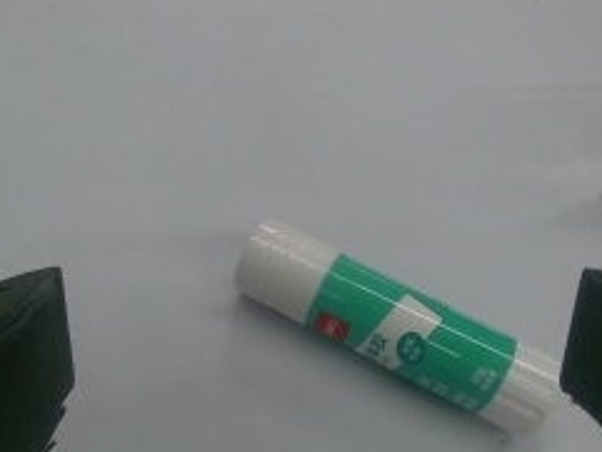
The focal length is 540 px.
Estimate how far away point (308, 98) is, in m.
0.251
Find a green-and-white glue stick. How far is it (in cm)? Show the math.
Location: (468, 363)
Opposite edges: (246, 252), (552, 405)
Apparent span = sqrt((552 - 246)**2 + (405 - 252)**2) = 342 px
Physical span ~ 9.5 cm
Distance from the camera = focal length * physical span / apparent span = 540 * 9.5 / 342 = 15.0 cm
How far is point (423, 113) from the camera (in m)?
0.253
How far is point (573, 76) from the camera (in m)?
0.285
